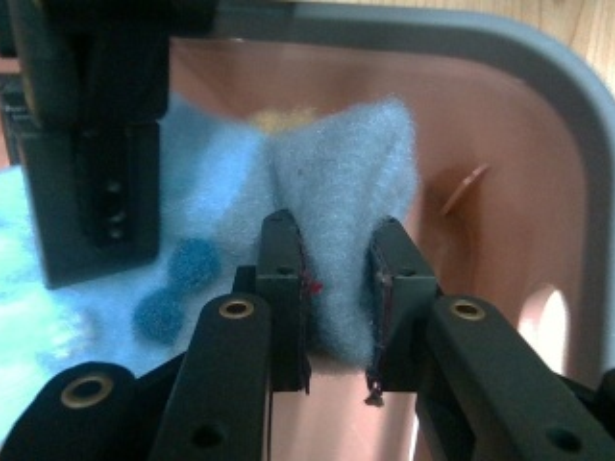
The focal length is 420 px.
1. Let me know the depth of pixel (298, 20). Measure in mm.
Estimated at 105 millimeters.
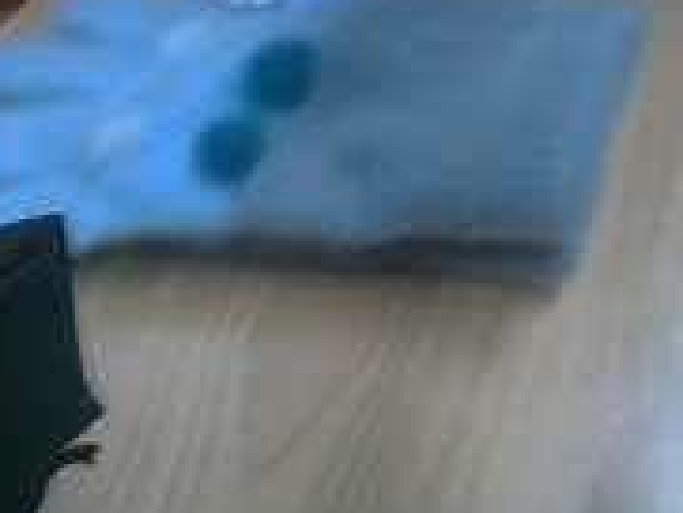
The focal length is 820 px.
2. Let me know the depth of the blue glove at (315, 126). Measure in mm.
Estimated at 159 millimeters.
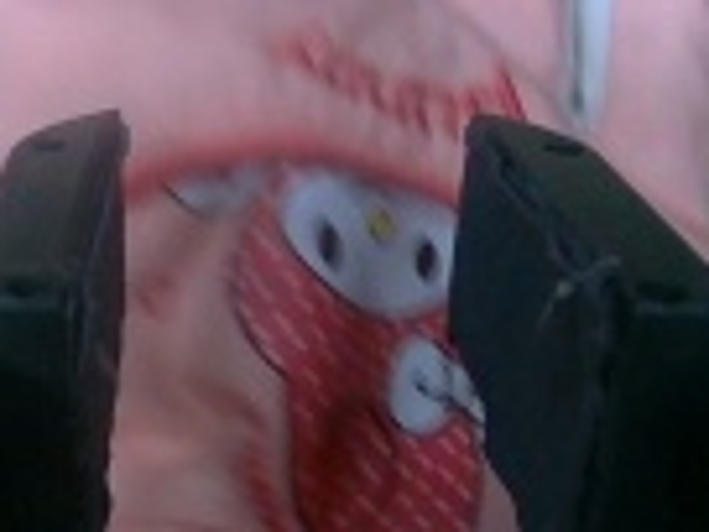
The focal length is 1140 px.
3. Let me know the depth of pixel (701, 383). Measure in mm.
Estimated at 76 millimeters.
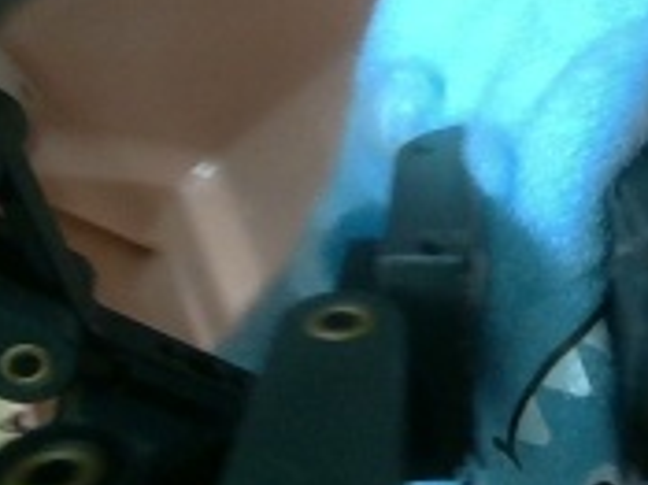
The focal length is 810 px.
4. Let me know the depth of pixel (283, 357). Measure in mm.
Estimated at 67 millimeters.
